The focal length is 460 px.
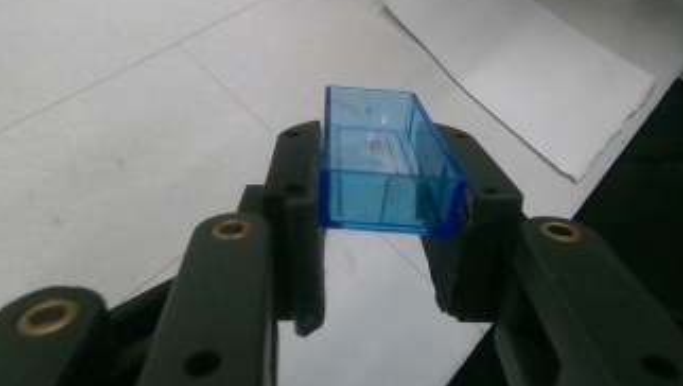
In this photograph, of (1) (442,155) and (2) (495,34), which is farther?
(2) (495,34)

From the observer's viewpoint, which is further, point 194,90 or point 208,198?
point 194,90

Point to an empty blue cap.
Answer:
(389, 164)

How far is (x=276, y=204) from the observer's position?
8.6cm

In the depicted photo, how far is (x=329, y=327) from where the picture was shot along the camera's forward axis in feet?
0.577

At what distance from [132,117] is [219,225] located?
0.148 m

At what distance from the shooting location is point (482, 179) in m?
0.094

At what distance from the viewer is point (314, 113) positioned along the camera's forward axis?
0.744 feet

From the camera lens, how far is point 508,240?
0.089m

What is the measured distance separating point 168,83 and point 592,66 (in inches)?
9.71

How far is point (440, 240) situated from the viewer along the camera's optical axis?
10.2 cm

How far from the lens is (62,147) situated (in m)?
0.191

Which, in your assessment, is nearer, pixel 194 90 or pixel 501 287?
pixel 501 287

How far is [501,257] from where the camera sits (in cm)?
9.0

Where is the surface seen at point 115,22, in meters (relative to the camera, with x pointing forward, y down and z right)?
(0.229, -0.085, -0.112)

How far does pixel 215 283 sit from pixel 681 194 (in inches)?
10.86

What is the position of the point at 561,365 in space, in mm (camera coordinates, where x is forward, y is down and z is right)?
(66, 25, 32)

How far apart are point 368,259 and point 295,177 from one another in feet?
0.353
